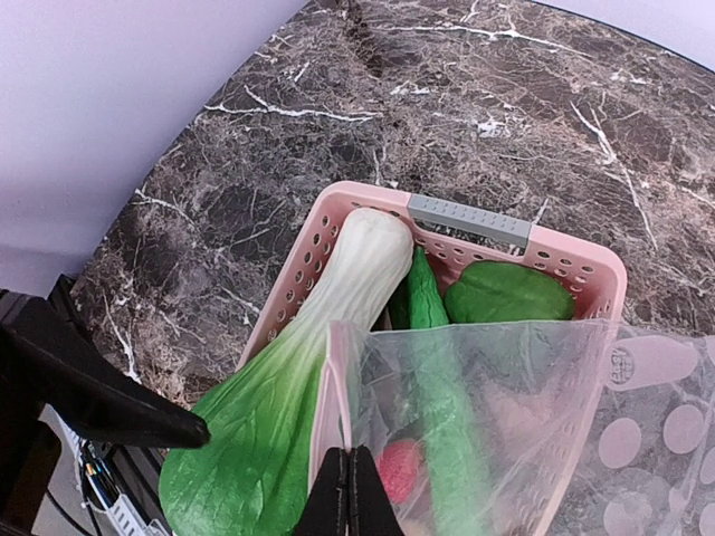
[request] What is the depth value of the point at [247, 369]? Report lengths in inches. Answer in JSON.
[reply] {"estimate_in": 8.4}
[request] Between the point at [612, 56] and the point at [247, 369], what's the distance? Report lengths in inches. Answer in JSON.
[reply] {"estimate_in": 19.0}
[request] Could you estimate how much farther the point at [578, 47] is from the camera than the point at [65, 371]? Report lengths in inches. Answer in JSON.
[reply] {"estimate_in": 9.6}
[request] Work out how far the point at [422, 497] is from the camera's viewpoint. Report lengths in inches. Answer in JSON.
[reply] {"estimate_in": 7.3}
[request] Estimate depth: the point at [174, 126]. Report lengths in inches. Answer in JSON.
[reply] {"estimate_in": 20.7}
